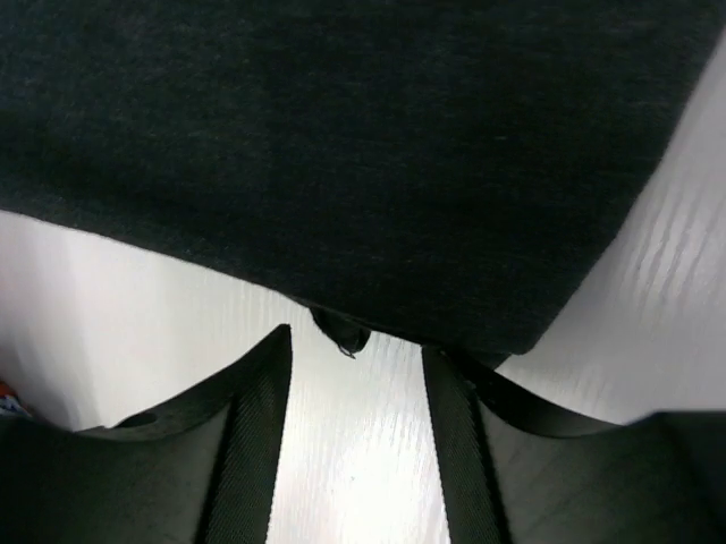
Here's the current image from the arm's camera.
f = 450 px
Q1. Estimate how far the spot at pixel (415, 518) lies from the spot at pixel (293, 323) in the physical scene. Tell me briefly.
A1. ~9.6 centimetres

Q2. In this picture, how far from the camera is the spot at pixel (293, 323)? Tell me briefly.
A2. Depth: 17.2 centimetres.

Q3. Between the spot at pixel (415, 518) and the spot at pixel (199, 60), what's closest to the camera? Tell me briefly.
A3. The spot at pixel (199, 60) is the nearer one.

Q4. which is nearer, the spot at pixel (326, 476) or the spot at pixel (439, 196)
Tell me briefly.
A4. It looks like the spot at pixel (439, 196) is nearer.

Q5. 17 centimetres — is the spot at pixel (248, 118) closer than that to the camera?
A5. Yes

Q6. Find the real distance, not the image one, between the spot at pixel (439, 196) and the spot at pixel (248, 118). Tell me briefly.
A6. That's roughly 5.8 centimetres.

